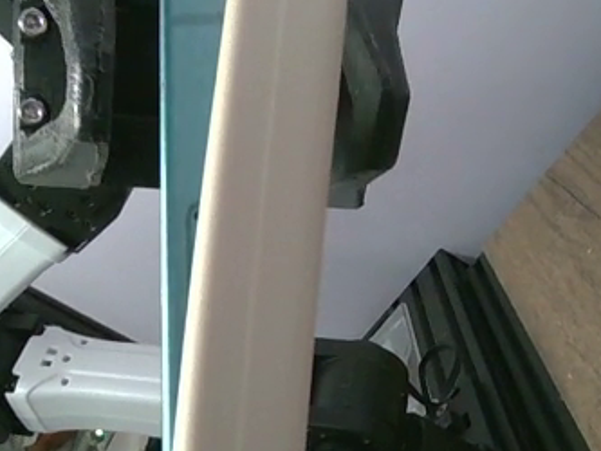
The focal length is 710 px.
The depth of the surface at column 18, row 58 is 17.5cm.
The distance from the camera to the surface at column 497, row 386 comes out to 52.8cm.
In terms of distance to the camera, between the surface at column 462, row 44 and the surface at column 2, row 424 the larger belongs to the surface at column 462, row 44.
